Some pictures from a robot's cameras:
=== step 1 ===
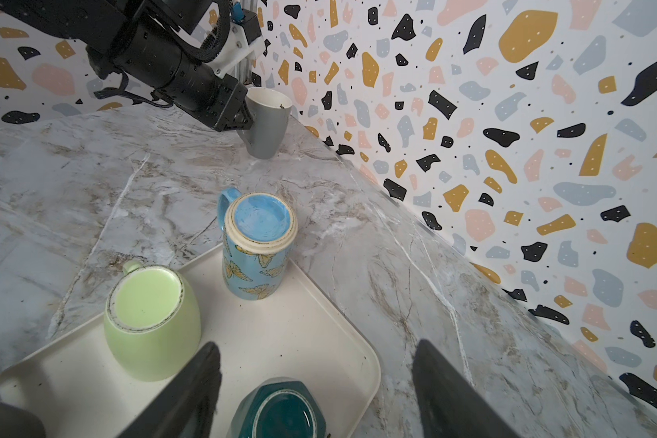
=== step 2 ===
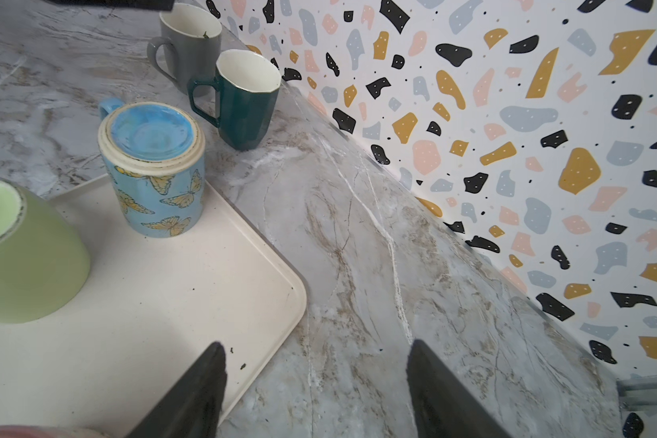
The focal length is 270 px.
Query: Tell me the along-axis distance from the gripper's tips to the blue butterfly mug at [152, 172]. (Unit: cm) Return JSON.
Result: {"estimate_cm": 15.6}
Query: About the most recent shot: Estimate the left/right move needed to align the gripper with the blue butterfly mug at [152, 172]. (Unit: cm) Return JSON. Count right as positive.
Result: {"right_cm": -13.8}
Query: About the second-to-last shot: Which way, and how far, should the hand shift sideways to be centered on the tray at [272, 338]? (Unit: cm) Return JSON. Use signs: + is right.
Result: {"right_cm": -5.4}
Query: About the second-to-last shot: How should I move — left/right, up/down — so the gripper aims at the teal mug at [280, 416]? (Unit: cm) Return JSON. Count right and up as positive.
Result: {"right_cm": -2.6, "up_cm": -13.4}
